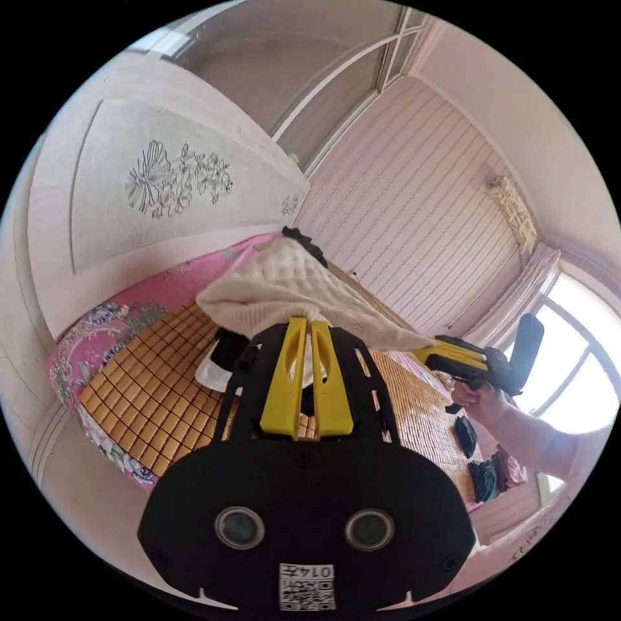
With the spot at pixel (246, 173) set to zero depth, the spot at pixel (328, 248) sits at one hundred forty-seven centimetres.
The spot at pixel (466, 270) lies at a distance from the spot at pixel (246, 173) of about two hundred fifty-nine centimetres.
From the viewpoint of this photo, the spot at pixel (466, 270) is one hundred eighty-three centimetres away.
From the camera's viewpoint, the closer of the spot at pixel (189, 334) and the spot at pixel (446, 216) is the spot at pixel (189, 334).
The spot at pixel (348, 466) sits four centimetres from the camera.
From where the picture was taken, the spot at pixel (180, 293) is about fifty centimetres away.
